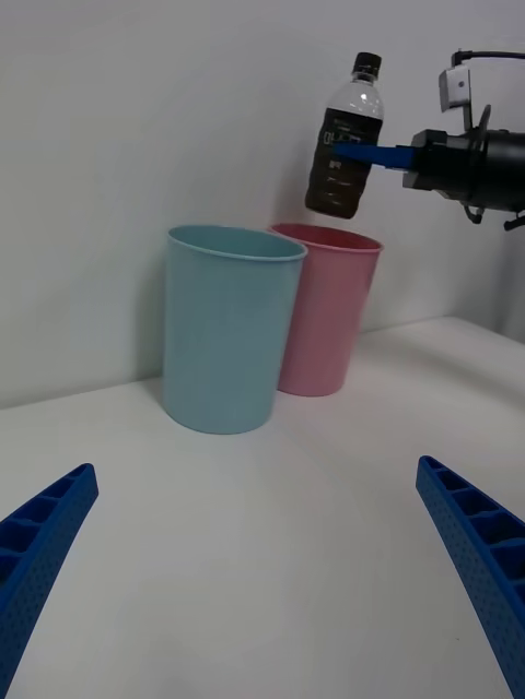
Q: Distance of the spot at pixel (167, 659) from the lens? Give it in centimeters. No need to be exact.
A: 27
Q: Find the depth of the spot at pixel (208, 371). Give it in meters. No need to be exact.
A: 0.46
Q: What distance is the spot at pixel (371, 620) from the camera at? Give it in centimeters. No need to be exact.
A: 31
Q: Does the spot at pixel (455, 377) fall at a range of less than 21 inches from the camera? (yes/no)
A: No.
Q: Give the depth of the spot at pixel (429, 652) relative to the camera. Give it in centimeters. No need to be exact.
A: 29
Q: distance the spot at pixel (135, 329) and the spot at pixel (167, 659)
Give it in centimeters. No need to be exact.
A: 38
